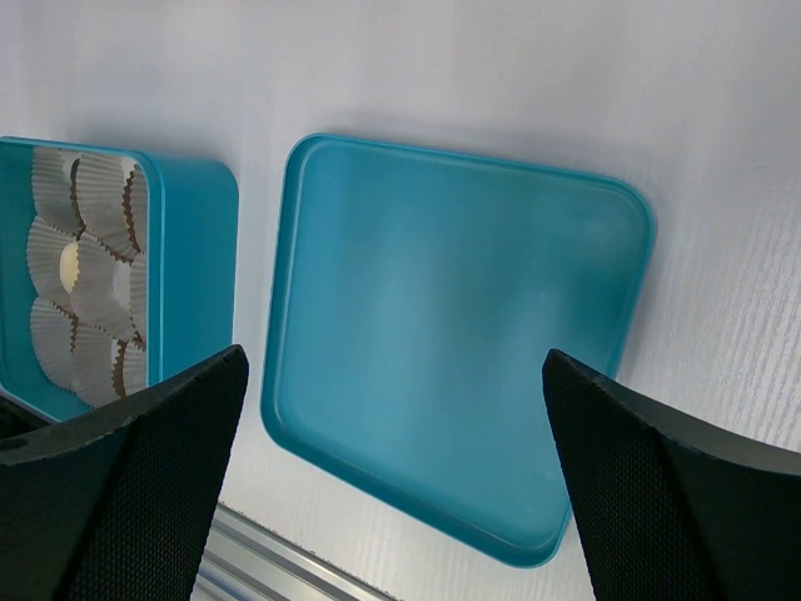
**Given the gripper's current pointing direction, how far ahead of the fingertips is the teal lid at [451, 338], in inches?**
2.4 inches

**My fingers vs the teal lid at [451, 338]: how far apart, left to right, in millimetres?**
27 millimetres to the right

